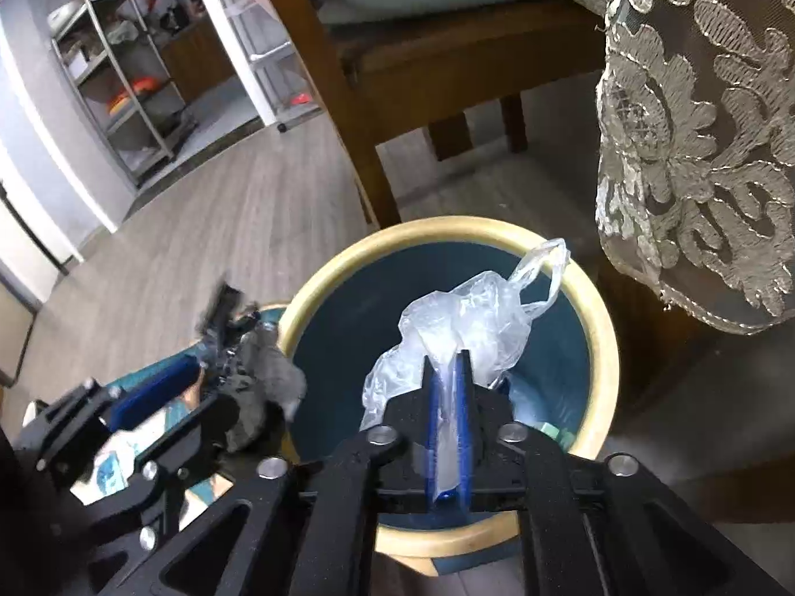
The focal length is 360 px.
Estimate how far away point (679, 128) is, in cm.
10.4
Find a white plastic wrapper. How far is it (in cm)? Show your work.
Position in the image: (481, 317)
Edge pixels: (402, 313), (507, 369)
Apparent span = sqrt((507 - 402)^2 + (369 - 313)^2) = 119 px
Real span: about 4.9 cm
Depth = focal length * real span / apparent span = 360 * 4.9 / 119 = 14.8 cm
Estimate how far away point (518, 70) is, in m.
0.277
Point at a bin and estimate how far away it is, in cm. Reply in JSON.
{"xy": [337, 325], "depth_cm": 31.1}
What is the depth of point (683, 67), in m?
0.084
